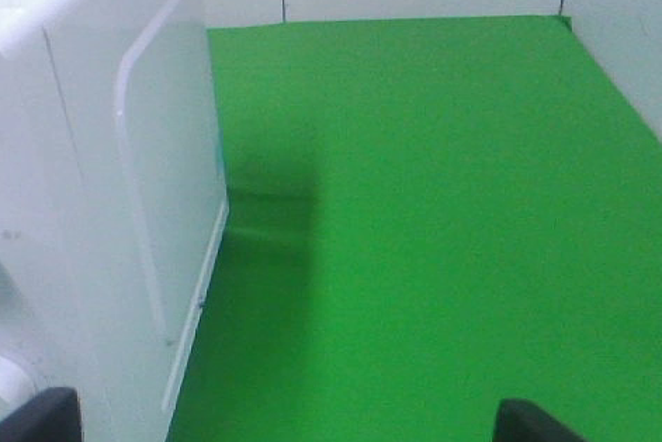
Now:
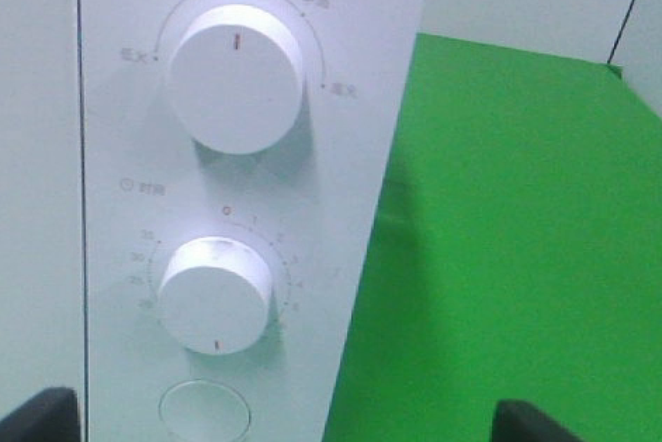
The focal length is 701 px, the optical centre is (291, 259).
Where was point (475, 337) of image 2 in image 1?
[341, 350]
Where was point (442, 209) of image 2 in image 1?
[342, 219]
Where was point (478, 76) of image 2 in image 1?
[421, 57]
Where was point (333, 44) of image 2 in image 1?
out of view
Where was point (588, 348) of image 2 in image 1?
[451, 344]
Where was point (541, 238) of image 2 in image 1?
[437, 233]
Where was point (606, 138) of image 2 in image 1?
[540, 103]
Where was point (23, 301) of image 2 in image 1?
out of view
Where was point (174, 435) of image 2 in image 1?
out of view
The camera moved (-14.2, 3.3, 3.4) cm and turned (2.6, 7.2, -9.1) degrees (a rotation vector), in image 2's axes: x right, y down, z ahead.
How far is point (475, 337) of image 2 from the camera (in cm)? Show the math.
In image 1: (341, 350)
Lens distortion: small
Without the rotation = (341, 350) rotated by (-2.6, -7.2, 9.1) degrees = (236, 382)
Disparity in x = 236 − 475 = -239 px
Pixels from centre = 236 − 291 = -55 px
Depth = (focal length × move right − pixels from centre × move ahead) / disparity = (701 × (-14.2) − (-55) × 3.4) / (-239) = (-9954.2 − (-187)) / (-239) = -9767.2 / (-239) = 40.9 cm
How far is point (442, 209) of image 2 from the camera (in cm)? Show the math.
In image 1: (342, 219)
Lens distortion: small
Without the rotation = (342, 219) rotated by (-2.6, -7.2, 9.1) degrees = (257, 252)
Disparity in x = 257 − 442 = -185 px
Pixels from centre = 257 − 291 = -34 px
Depth = (focal length × move right − pixels from centre × move ahead) / disparity = (701 × (-14.2) − (-34) × 3.4) / (-185) = (-9954.2 − (-115.6)) / (-185) = -9838.6 / (-185) = 53.2 cm
